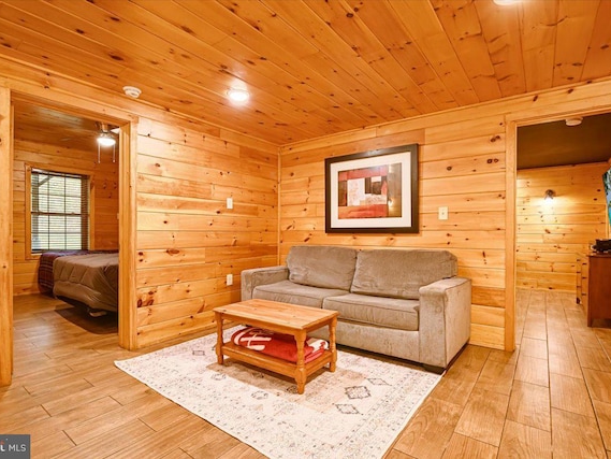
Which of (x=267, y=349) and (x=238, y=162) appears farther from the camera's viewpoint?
(x=238, y=162)

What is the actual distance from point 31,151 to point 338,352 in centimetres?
571

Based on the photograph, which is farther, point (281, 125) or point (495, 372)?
point (281, 125)

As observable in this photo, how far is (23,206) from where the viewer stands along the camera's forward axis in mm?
5207

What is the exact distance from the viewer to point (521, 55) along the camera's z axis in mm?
2189

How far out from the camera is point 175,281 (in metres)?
3.18

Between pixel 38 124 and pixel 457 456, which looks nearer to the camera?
pixel 457 456

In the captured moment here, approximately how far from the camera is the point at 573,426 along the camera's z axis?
70.8 inches

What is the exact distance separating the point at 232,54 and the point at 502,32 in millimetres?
1628

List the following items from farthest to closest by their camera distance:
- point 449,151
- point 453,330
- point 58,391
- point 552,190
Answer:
point 552,190, point 449,151, point 453,330, point 58,391

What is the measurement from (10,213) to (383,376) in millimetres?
2866

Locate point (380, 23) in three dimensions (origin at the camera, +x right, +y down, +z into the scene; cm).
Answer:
(42, -114, 184)

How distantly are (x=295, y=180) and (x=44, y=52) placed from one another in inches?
107

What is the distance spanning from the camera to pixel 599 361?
8.87 ft

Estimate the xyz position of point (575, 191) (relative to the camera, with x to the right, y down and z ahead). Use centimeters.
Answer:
(471, -66, 586)

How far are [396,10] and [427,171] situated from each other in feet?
5.99

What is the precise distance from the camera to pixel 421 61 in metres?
2.26

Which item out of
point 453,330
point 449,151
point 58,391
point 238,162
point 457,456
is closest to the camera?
point 457,456

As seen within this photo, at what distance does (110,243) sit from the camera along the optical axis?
6230 mm

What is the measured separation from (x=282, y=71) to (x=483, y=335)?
281 centimetres

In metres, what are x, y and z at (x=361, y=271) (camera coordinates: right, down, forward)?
(0.55, 0.41, 3.28)

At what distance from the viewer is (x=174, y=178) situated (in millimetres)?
3202

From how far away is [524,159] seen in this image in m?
5.61
